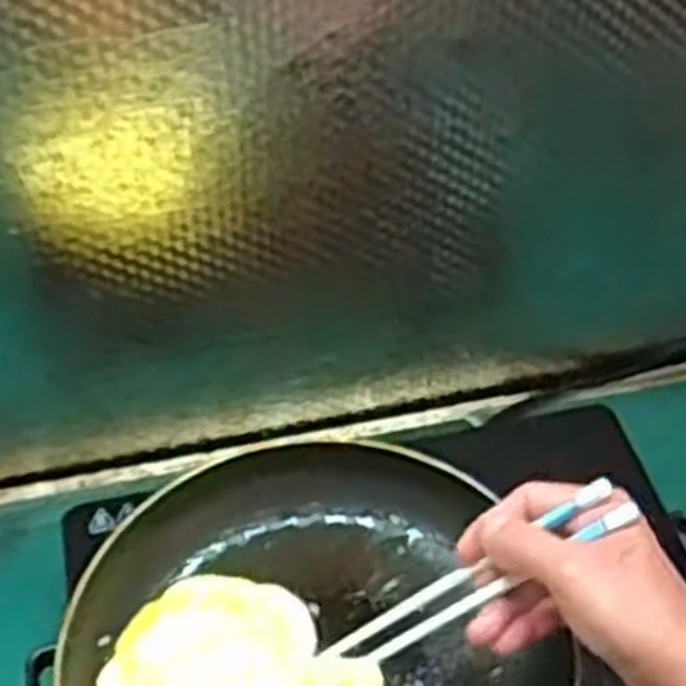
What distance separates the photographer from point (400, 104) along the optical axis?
26.86 inches

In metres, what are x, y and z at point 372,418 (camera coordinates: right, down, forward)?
(0.026, 0.062, 0.905)

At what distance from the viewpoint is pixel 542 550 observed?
20.21 inches

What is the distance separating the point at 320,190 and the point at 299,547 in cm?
23.2

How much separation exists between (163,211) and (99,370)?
15.2 centimetres

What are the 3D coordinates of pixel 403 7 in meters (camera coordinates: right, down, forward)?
(0.036, -0.193, 0.637)

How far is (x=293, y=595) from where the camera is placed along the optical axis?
0.679 meters

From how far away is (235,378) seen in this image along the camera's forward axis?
0.838 meters

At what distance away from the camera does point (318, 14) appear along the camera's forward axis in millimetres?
627

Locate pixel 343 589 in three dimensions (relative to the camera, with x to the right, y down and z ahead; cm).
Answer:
(0.2, 15.6, 69.7)

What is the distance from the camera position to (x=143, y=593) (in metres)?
0.690

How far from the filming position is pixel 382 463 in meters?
0.712

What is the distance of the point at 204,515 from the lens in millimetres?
716

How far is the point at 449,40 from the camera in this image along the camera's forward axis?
2.174 ft
